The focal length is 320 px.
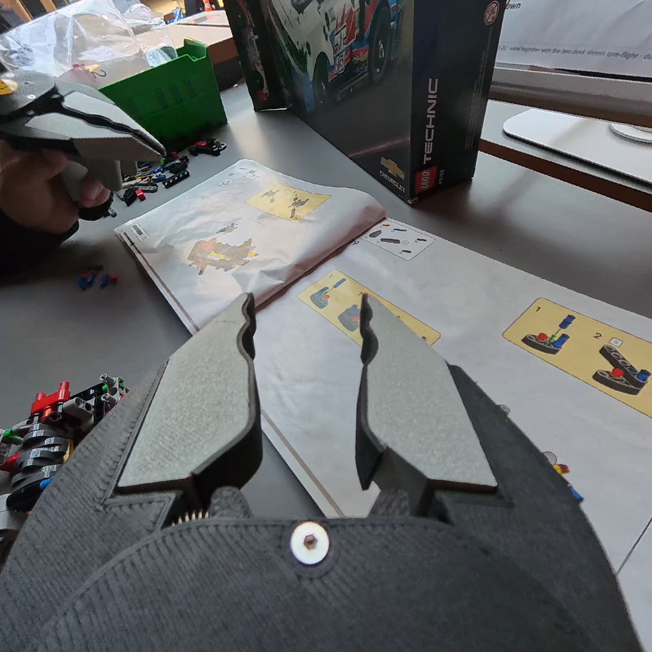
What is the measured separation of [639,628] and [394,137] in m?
0.312

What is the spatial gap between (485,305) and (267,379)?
146 mm

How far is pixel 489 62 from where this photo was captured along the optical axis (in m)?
0.233

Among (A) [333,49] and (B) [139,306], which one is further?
(A) [333,49]

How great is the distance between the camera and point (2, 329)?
0.958 feet

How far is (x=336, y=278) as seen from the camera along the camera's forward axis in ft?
0.802

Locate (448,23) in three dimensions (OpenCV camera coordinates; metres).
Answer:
(0.076, -0.192, 0.206)

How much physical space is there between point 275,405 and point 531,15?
0.333 meters

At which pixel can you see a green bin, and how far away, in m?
(172,100), 0.488 m

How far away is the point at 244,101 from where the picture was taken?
0.609 m

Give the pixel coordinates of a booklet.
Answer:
(258,234)

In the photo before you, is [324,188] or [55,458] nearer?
[55,458]

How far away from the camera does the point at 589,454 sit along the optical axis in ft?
0.482

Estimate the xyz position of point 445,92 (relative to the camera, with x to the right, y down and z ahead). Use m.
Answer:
(0.085, -0.169, 0.235)

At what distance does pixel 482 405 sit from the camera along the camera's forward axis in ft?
0.270

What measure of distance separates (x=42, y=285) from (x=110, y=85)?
1.056ft

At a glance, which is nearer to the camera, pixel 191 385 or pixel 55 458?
pixel 191 385

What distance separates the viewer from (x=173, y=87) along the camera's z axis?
0.478 meters

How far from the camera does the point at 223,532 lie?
0.164 ft
